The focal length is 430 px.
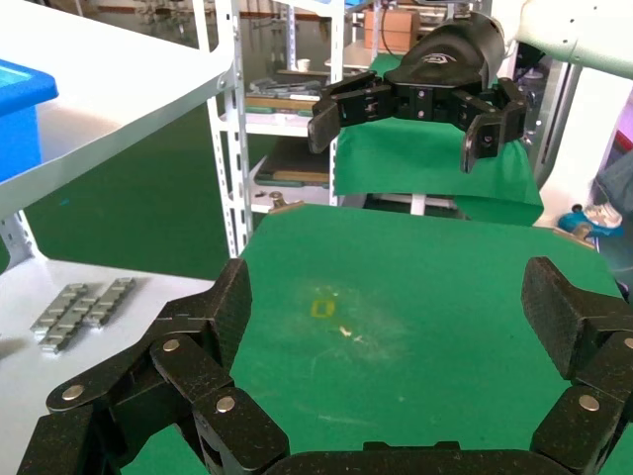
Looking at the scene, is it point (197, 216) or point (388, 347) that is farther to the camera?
point (197, 216)

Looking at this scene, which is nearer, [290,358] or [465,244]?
[290,358]

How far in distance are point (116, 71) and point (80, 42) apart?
72 millimetres

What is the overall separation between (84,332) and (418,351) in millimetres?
535

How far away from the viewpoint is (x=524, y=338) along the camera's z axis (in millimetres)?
534

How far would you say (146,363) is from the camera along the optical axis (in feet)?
0.368

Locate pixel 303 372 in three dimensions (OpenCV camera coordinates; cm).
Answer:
(-1.4, 15.5, 49.5)

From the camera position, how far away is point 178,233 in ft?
7.036

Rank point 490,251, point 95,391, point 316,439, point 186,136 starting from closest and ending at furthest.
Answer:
point 95,391 → point 316,439 → point 490,251 → point 186,136

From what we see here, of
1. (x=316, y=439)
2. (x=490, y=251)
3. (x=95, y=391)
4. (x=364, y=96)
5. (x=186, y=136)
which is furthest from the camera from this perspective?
(x=186, y=136)

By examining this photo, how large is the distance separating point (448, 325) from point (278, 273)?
25.7cm

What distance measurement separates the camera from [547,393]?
18.16 inches

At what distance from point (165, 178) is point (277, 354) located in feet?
7.639

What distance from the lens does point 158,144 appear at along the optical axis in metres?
3.091

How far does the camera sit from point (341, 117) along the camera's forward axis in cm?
32.2

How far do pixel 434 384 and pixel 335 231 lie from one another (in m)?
0.339

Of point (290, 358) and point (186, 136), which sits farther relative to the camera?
point (186, 136)

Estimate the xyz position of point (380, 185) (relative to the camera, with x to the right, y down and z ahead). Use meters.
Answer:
(0.204, -0.164, 1.350)

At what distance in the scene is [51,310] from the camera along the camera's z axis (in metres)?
0.747

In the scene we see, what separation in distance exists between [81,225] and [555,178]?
223.0 centimetres

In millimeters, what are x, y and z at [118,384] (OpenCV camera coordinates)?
(-45, 33, 101)

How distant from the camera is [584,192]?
1.740 metres

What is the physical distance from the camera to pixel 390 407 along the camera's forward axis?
454mm
